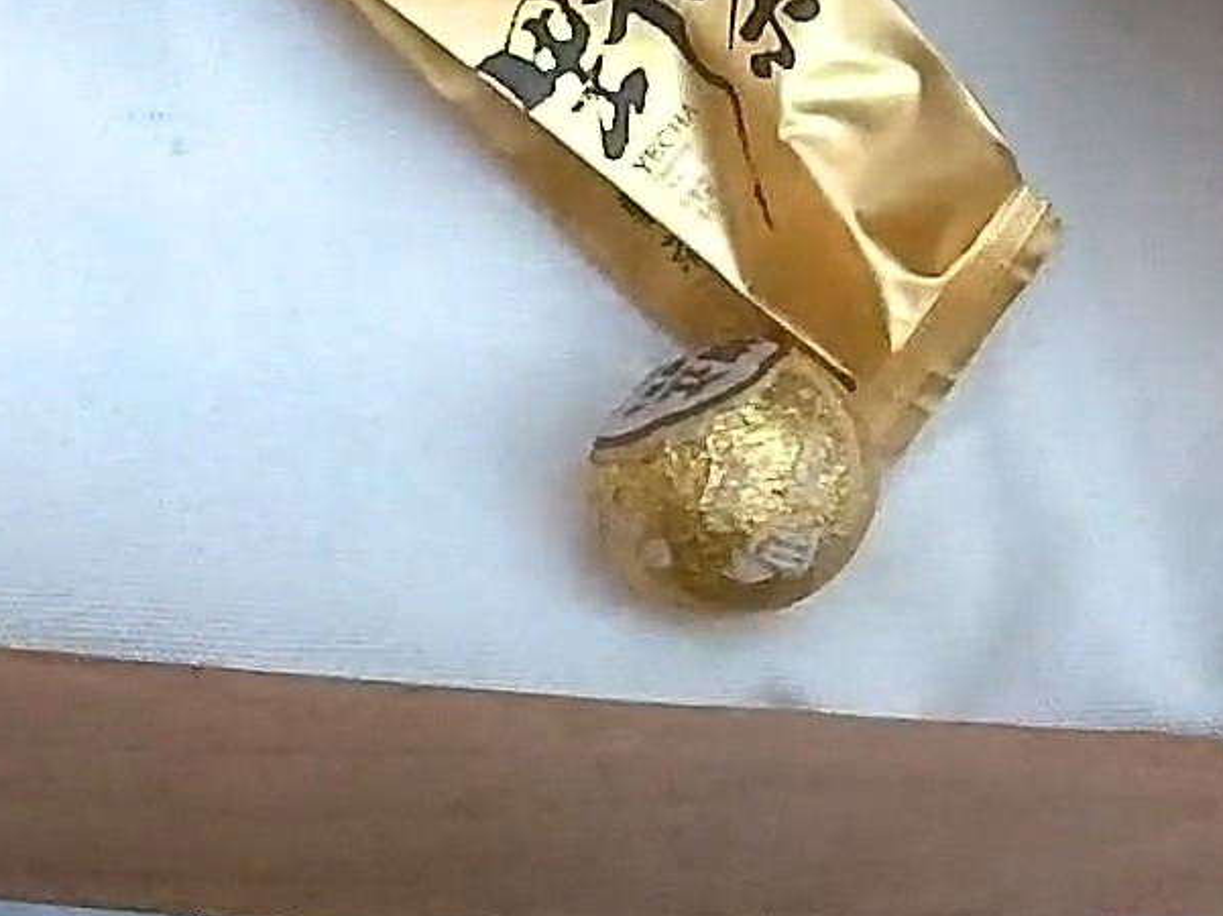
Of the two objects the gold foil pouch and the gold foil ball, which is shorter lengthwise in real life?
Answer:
gold foil ball
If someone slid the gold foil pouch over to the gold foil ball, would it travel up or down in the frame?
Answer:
down
